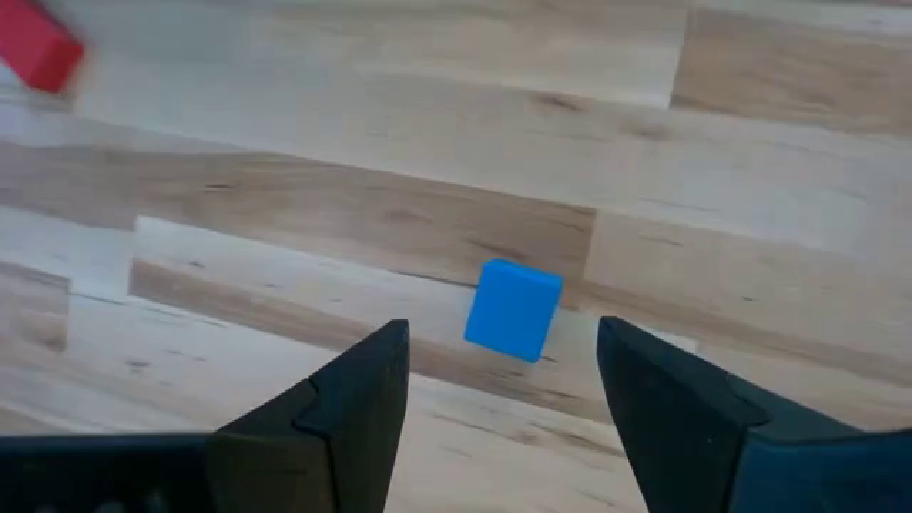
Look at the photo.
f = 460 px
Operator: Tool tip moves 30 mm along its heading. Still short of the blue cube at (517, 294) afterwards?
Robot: yes
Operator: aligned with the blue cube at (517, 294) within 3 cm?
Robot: yes
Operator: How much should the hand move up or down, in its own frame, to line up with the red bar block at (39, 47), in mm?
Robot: It's 74 mm up in the gripper's frame.
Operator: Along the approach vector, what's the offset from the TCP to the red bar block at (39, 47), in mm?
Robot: About 162 mm along the axis.
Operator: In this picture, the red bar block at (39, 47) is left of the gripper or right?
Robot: Going by the photo, left.
